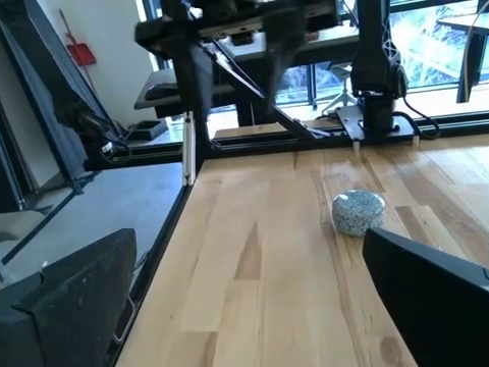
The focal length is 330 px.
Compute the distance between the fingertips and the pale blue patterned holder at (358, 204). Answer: 336 millimeters away.
